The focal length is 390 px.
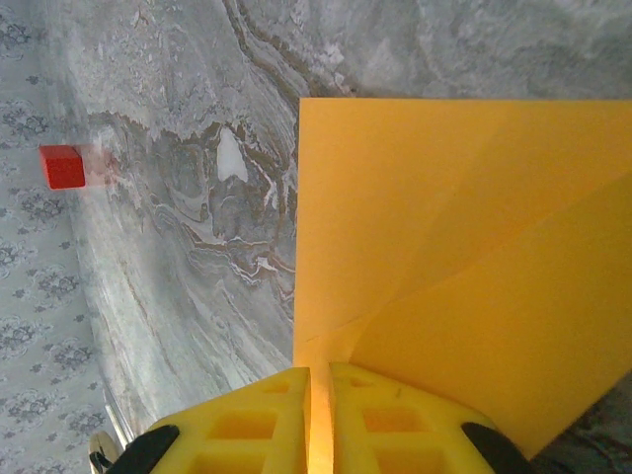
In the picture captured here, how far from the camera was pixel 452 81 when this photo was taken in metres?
0.062

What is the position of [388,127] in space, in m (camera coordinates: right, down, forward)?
(0.013, -0.021, 0.072)

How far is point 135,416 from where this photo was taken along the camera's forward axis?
1.318ft

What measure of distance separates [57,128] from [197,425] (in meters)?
0.551

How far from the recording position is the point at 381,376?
0.082m

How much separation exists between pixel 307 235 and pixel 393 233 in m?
0.028

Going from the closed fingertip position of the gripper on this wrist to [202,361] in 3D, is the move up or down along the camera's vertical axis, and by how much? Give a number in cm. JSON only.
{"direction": "down", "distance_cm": 2.6}

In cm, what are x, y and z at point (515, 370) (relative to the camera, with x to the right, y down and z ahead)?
(3.1, 2.1, 6.0)

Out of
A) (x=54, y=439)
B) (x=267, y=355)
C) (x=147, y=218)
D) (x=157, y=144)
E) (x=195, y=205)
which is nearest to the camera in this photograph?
(x=267, y=355)

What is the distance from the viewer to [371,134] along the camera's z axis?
2.98 inches

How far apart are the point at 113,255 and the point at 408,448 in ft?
1.094

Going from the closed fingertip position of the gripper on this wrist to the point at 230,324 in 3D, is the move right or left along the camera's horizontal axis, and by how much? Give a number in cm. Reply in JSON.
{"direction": "left", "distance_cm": 3.5}

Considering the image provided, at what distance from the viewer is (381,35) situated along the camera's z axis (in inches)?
2.79

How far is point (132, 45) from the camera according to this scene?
0.613 ft

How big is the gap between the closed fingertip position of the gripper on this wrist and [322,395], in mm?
3

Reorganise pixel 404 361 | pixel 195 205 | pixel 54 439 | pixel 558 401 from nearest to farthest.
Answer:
1. pixel 558 401
2. pixel 404 361
3. pixel 195 205
4. pixel 54 439

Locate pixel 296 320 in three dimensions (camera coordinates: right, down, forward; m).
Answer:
(-0.006, 0.023, 0.108)

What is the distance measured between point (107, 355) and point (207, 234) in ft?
1.463

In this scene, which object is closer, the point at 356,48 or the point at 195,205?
the point at 356,48

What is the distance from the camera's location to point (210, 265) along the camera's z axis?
0.518 ft

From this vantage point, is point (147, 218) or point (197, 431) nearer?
point (197, 431)

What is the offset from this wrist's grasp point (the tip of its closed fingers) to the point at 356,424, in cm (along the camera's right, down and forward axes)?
(0.6, -0.4, -2.9)

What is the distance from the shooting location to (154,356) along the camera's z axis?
0.903 ft

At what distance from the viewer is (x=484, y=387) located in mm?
65

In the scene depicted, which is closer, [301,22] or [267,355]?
[301,22]

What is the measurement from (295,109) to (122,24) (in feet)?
0.512
